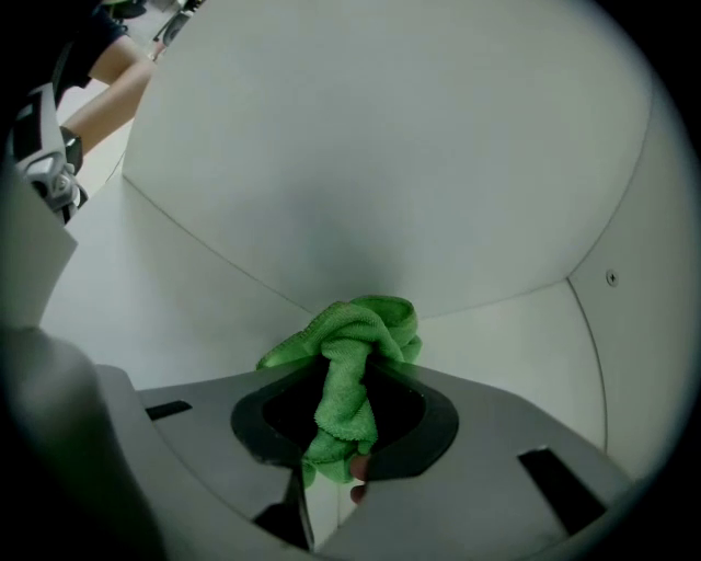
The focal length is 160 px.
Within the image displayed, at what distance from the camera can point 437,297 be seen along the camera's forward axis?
0.141 metres

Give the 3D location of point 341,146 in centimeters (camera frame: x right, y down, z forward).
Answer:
(-0.6, -6.7, 7.2)

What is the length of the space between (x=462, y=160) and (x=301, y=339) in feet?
0.440

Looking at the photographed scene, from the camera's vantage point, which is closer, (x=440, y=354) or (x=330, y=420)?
(x=330, y=420)

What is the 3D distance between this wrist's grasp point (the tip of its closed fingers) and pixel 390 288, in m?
0.069

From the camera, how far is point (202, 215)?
0.108 m

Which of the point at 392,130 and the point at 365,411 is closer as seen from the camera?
the point at 392,130

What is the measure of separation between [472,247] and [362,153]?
3.63 inches

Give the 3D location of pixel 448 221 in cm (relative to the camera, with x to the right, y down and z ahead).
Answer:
(5.9, -3.4, 9.0)

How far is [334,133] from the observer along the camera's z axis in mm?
67

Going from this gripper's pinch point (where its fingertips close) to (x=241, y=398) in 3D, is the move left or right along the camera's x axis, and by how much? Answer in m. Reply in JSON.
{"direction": "left", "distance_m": 0.035}

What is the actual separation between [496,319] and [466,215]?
124mm

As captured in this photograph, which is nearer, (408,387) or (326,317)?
(408,387)

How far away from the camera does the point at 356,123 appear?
0.062m

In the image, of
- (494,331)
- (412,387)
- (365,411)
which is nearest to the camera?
(412,387)

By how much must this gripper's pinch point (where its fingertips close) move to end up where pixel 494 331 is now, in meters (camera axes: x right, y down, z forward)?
(0.149, 0.001, 0.024)

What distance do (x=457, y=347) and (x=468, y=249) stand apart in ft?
0.339

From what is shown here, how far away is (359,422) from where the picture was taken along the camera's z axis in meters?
0.081

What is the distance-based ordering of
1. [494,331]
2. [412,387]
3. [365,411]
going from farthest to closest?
[494,331] > [365,411] > [412,387]

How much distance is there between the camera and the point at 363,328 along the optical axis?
0.305 feet

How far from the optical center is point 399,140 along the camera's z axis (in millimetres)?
65

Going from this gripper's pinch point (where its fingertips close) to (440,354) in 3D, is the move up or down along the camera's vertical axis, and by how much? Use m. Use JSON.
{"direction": "down", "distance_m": 0.026}

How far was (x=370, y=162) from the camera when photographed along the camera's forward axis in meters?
0.076

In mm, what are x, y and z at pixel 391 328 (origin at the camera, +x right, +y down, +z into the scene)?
(25, 33, 103)

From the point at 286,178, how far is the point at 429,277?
124 millimetres

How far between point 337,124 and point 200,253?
7.04 inches

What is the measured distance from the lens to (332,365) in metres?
0.088
